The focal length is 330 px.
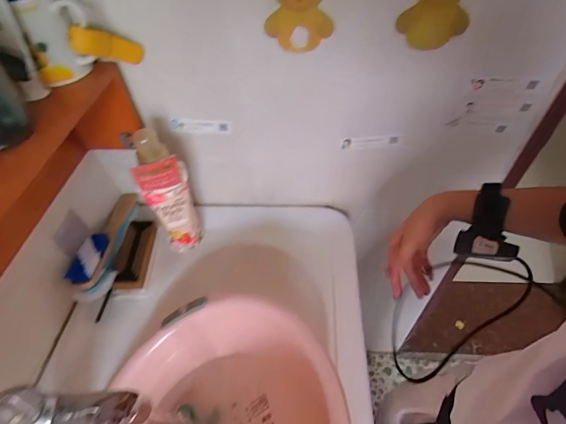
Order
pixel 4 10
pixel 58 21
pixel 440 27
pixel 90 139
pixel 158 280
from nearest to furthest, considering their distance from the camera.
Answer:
pixel 4 10 → pixel 58 21 → pixel 440 27 → pixel 90 139 → pixel 158 280

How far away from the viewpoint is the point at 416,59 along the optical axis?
0.447 metres

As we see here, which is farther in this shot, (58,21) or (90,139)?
(90,139)

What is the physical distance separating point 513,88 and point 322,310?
469mm

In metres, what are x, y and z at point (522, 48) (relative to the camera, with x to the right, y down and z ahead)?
(0.321, -0.220, 0.447)

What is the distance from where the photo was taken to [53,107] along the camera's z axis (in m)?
0.430

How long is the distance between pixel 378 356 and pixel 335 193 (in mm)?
906

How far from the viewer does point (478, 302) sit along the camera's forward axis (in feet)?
4.435

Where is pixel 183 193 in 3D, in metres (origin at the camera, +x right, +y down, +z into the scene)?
(-0.163, -0.030, 0.547)

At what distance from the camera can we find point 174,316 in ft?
1.711

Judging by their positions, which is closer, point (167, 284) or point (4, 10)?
point (4, 10)

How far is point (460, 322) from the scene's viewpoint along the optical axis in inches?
52.20

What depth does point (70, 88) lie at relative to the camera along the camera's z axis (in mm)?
436

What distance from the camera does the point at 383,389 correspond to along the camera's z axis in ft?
4.011

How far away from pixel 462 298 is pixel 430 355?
11.08 inches

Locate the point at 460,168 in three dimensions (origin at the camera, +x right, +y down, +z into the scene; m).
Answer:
(0.317, -0.078, 0.595)

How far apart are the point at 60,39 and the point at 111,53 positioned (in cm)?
5.6

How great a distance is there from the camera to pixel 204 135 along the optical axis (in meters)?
0.573

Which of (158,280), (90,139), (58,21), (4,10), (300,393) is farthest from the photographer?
(158,280)

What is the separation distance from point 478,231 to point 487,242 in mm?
20

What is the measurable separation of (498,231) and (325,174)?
0.975 ft

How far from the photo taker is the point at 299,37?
0.437 m

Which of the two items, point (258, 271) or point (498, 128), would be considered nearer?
point (498, 128)
